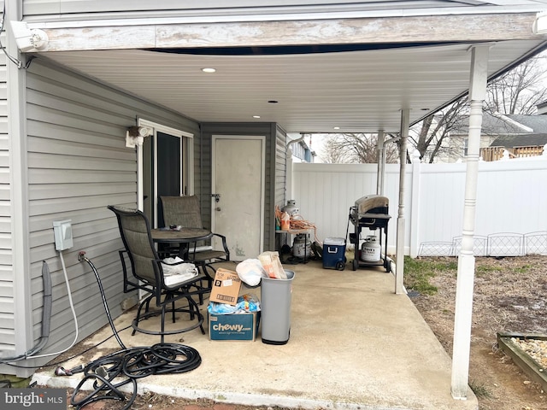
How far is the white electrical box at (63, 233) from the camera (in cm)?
287.9
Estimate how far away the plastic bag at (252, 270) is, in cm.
326.6
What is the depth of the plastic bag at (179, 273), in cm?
344.7
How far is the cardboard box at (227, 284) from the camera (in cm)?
322.3
